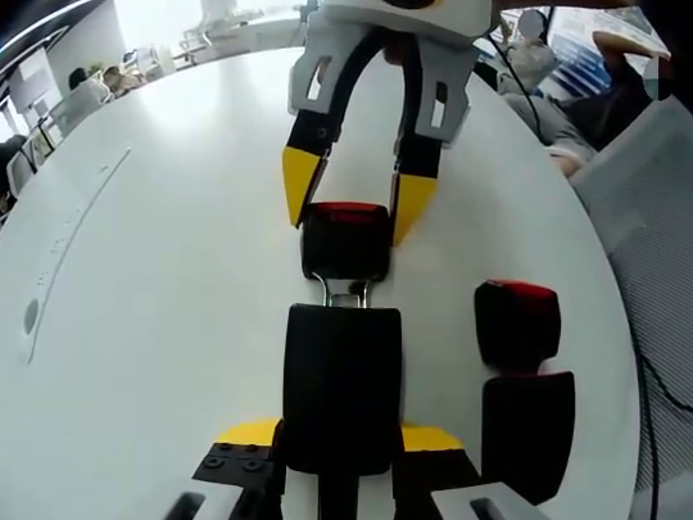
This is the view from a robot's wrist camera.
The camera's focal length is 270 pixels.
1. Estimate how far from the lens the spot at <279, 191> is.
196 millimetres.
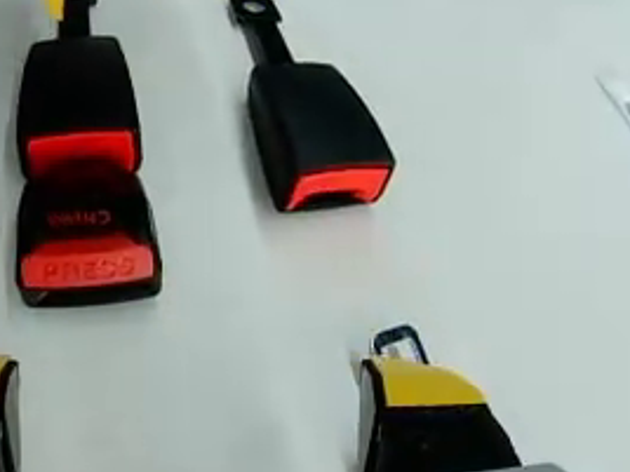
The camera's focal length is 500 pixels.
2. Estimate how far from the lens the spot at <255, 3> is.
278 millimetres.
